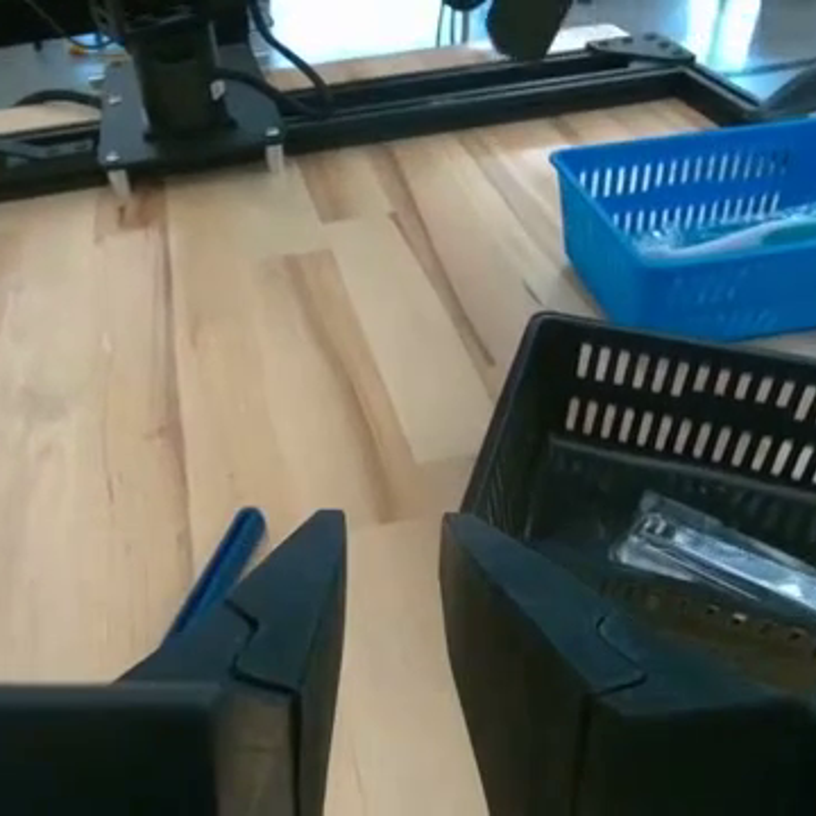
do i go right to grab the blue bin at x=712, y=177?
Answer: Yes
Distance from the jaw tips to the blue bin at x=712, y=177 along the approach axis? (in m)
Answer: 0.327
